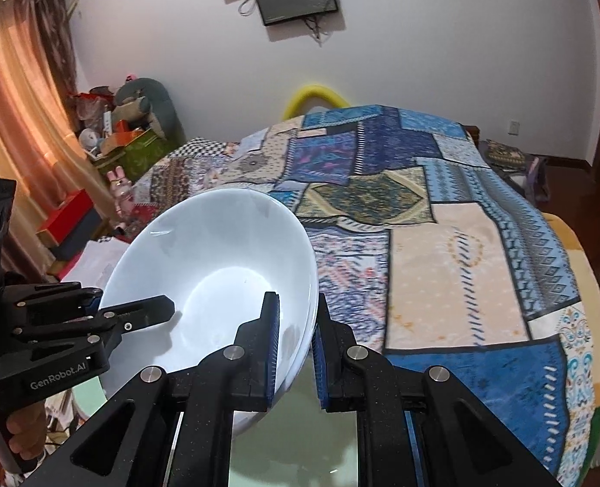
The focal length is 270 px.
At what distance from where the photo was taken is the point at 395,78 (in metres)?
1.182

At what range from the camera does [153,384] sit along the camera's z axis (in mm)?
62

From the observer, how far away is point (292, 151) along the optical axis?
2.410ft

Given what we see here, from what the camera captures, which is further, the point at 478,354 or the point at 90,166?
the point at 90,166

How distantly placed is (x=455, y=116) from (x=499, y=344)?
151.0 centimetres

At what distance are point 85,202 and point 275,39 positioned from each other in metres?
1.254

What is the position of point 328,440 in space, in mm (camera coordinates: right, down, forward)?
(26, 172, 187)

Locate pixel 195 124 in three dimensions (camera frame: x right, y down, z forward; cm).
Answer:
(-70.3, -80.3, 158.6)

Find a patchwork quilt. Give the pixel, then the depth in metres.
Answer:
(448, 253), 0.313 metres

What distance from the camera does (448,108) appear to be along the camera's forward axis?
1.222m

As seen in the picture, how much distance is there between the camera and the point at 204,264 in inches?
7.03

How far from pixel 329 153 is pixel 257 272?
560 mm

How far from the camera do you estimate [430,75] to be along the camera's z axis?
3.651 ft

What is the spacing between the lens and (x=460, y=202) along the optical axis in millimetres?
420

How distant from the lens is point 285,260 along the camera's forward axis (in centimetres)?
14.3

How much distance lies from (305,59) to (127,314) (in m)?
1.498

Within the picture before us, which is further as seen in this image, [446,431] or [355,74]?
[355,74]
